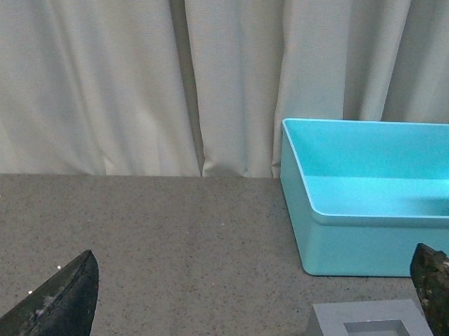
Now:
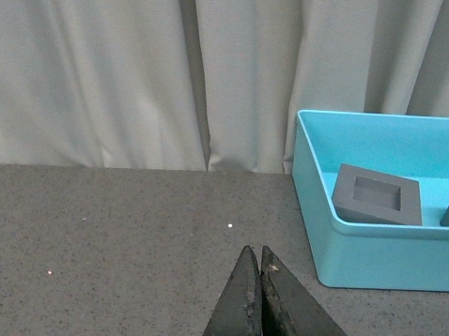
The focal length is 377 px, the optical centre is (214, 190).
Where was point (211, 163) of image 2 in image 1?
[205, 169]
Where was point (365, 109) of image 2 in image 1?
[344, 117]
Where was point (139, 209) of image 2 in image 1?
[139, 211]
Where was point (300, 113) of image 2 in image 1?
[284, 121]
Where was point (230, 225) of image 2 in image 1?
[223, 224]
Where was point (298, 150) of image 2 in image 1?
[284, 156]
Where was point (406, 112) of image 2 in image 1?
[380, 119]
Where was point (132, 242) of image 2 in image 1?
[134, 240]
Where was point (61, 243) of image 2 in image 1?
[68, 242]
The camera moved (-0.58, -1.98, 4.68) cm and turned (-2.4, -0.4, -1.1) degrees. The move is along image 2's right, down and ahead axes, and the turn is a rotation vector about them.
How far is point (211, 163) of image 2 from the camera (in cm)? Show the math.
Same point in image 1: (205, 169)
Lens distortion: small
With the camera's turn undone = (205, 169) rotated by (2.4, 0.4, 1.1) degrees = (208, 153)
Shift in y = 153 - 163 = -10 px
Pixels from centre = 153 - 190 = -37 px
Depth = (focal length · move down - pixels from centre · move ahead) / shift = (377 · (-1.98) - (-37) · 4.68) / (-10) = (-746.46 - (-173.16)) / (-10) = -573.3 / (-10) = 57.3 cm
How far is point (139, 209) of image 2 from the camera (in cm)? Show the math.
Same point in image 1: (139, 211)
Lens distortion: small
With the camera's turn undone = (139, 211) rotated by (2.4, 0.4, 1.1) degrees = (142, 194)
Shift in y = 194 - 209 = -15 px
Pixels from centre = 194 - 190 = 4 px
Depth = (focal length · move down - pixels from centre · move ahead) / shift = (377 · (-1.98) - 4 · 4.68) / (-15) = (-746.46 - 18.72) / (-15) = -765.18 / (-15) = 51.0 cm
